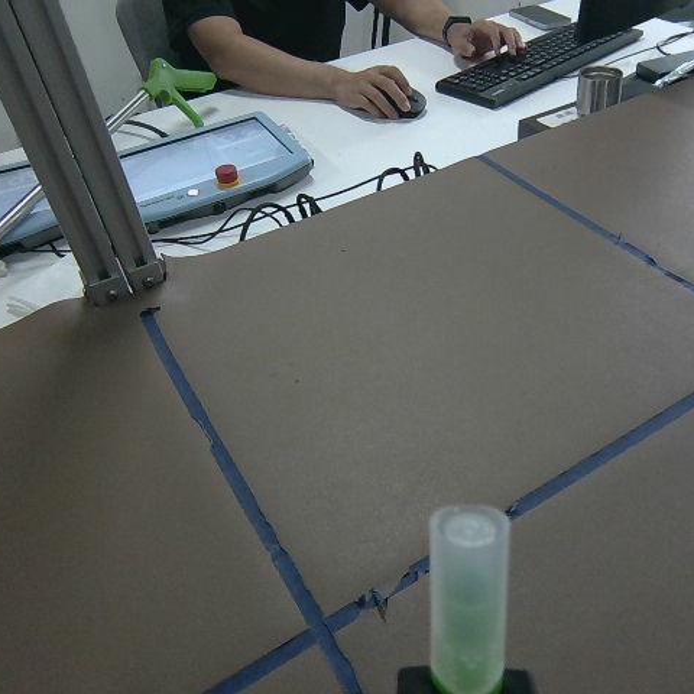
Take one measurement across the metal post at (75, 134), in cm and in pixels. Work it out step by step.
True span ≈ 6.0 cm
Edges: (27, 156), (104, 122)
Span in pixels = √((104 - 27)² + (156 - 122)²) = 84 px
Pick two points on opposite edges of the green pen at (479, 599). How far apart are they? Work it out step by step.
True span ≈ 1.6 cm
Edges: (430, 599), (507, 600)
Span in pixels = √((507 - 430)² + (600 - 599)²) = 77 px
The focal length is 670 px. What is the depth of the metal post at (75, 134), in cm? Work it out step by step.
Distance from the camera = focal length × true span / span in pixels = 670 × 6.0 / 84 = 47.9 cm
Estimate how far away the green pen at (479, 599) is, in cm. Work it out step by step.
Distance from the camera = focal length × true span / span in pixels = 670 × 1.6 / 77 = 13.9 cm
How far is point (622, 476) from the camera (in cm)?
42.9
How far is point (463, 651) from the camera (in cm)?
13.7
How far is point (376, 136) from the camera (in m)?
1.06
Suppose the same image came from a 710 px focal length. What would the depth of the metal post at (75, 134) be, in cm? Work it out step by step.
Distance from the camera = focal length × true span / span in pixels = 710 × 6.0 / 84 = 50.7 cm
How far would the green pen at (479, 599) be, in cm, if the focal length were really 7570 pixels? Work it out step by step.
Distance from the camera = focal length × true span / span in pixels = 7570 × 1.6 / 77 = 157.3 cm
